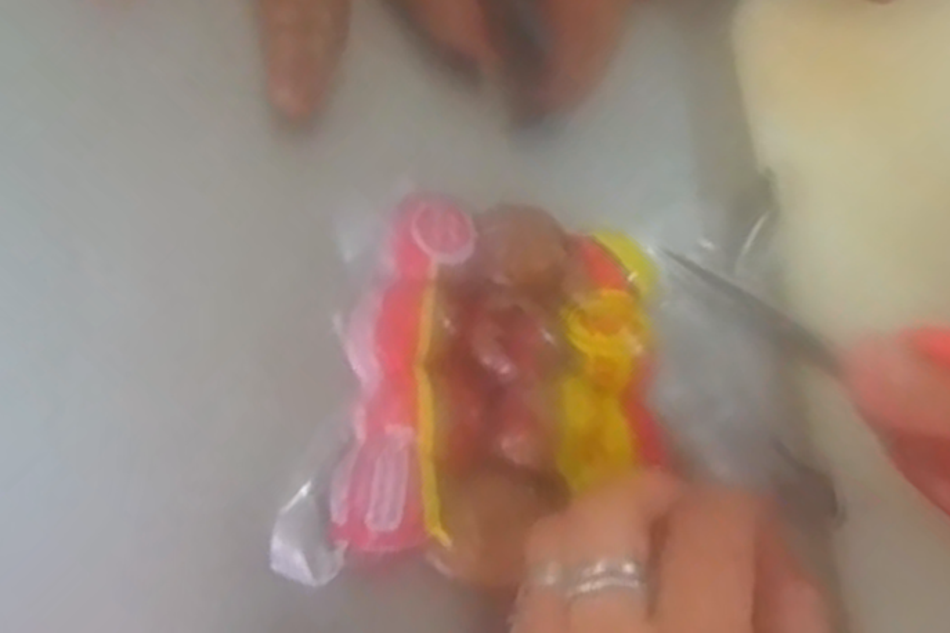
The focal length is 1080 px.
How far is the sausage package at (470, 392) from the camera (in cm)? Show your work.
Endpoints: (316, 453), (670, 453)
Physical size: about 10.7 cm
Size in the image = 670 - 316 = 354 px
Distance from the camera = focal length * physical size / size in the image = 1080 * 10.7 / 354 = 32.6 cm
